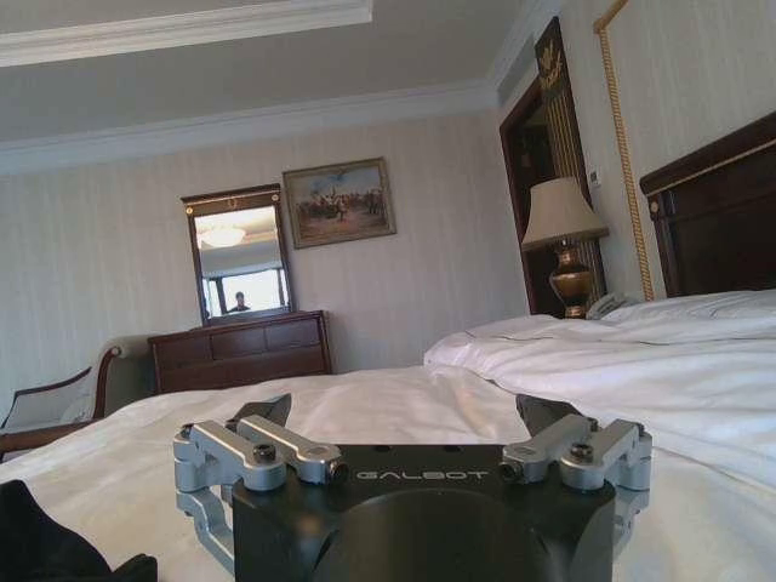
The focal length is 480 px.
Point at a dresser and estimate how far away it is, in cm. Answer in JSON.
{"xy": [279, 346], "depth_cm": 312.9}
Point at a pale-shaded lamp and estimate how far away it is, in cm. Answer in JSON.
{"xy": [561, 221], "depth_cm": 229.6}
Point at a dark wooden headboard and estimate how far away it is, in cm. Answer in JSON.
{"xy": [712, 199], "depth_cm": 164.3}
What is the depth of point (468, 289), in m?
3.69
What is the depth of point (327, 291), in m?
3.63
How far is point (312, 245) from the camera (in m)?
3.63
